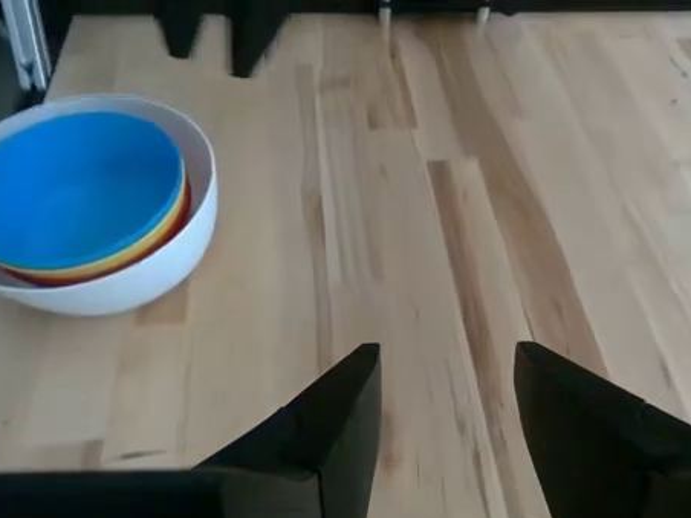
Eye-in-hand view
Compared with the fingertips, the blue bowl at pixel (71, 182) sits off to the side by 23.9 centimetres to the left.
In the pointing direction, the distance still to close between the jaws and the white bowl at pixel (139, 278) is 17.7 centimetres.
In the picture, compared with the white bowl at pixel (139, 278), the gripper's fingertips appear lower.
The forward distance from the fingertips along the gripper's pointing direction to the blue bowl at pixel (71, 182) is 23.8 centimetres.
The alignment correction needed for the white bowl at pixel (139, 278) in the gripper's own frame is 17.0 centimetres to the left and 4.8 centimetres down.
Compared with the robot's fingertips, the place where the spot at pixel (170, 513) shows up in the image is lower.
